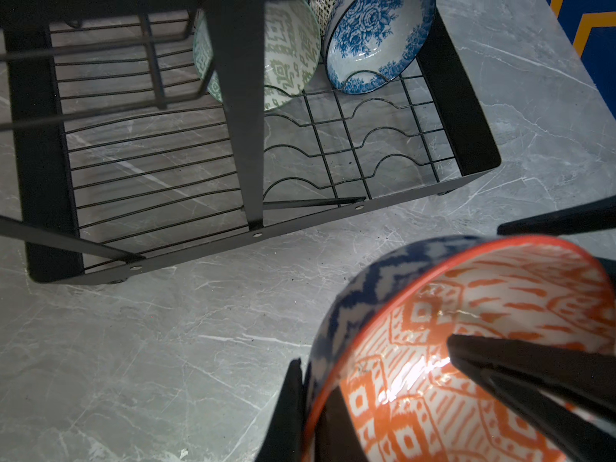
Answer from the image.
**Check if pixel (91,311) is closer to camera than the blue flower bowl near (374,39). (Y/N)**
Y.

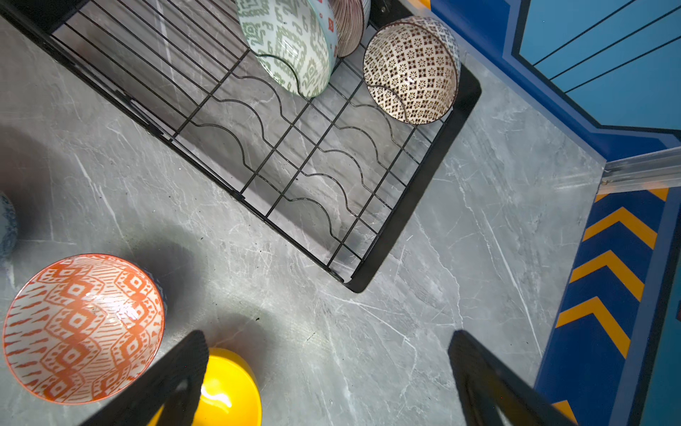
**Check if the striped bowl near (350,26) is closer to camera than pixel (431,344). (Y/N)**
Y.

